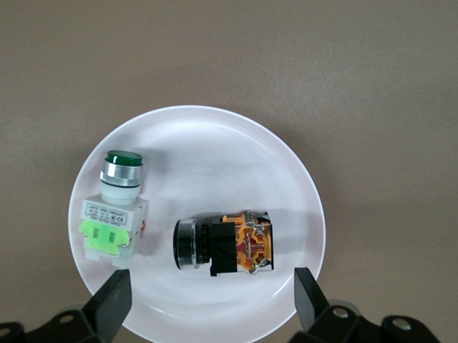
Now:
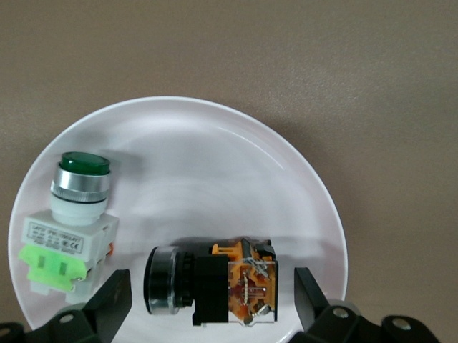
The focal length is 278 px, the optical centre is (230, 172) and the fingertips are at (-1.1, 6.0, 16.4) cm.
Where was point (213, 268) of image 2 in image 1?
[224, 231]
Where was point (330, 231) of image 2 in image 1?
[311, 202]
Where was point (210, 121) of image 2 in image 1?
[217, 123]
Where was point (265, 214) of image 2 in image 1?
[262, 192]
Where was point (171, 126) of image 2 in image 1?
[187, 128]
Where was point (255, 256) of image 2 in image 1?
[255, 222]
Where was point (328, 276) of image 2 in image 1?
[311, 237]
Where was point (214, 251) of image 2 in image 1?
[224, 220]
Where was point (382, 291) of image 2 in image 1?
[356, 249]
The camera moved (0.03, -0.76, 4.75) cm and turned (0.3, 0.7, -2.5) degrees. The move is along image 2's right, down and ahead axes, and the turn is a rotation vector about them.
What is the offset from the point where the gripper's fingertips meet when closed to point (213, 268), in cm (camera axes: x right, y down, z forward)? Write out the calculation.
Same point in image 1: (224, 231)
Lens distortion: small
Without the rotation = (224, 231) rotated by (-0.3, -0.7, 2.5) degrees = (218, 232)
Disparity in y = 232 - 268 = -36 px
Pixels from centre = 232 - 172 = 60 px
Depth = (focal length * move down - pixels from centre * move ahead) / disparity = (278 * (-0.76) - 60 * 4.75) / (-36) = (-211.28 - 285) / (-36) = -496.28 / (-36) = 13.8 cm
Right of the camera = (x - centre x) * depth / focal length = (213 - 230) * 13.8 / 278 = -0.8 cm
Down from the camera = (y - centre y) * depth / focal length = (268 - 172) * 13.8 / 278 = 4.8 cm
Offset = (right, down, depth) - fingertips = (-0.8, 4.8, 13.8) - (-1.1, 6.0, 16.4) = (0.3, -1.2, -2.6) cm
Between the fingers? maybe
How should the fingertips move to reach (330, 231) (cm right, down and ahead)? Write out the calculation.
Same point in image 1: (311, 202)
Lens distortion: small
Without the rotation = (311, 202) rotated by (-0.3, -0.7, 2.5) degrees = (306, 207)
Disparity in x = 306 - 330 = -24 px
Pixels from centre = 306 - 230 = 76 px
Depth = (focal length * move right - pixels from centre * move ahead) / disparity = (278 * 0.03 - 76 * 4.75) / (-24) = (8.34 - 361) / (-24) = -352.66 / (-24) = 14.7 cm
Right of the camera = (x - centre x) * depth / focal length = (330 - 230) * 14.7 / 278 = 5.3 cm
Down from the camera = (y - centre y) * depth / focal length = (231 - 172) * 14.7 / 278 = 3.1 cm
Offset = (right, down, depth) - fingertips = (5.3, 3.1, 14.7) - (-1.1, 6.0, 16.4) = (6.4, -2.9, -1.7) cm
Between the fingers? no
